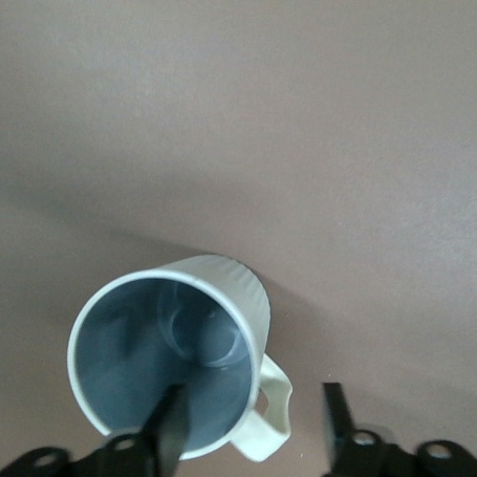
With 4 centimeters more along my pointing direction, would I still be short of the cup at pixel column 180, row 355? yep
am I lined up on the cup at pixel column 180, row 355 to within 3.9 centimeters nope
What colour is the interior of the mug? Greyish blue
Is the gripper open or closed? The gripper is open.
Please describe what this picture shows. A mug with a handle lies on its side on a plain, smooth surface, with two dark gripper fingers visible at the bottom edge of the picture.
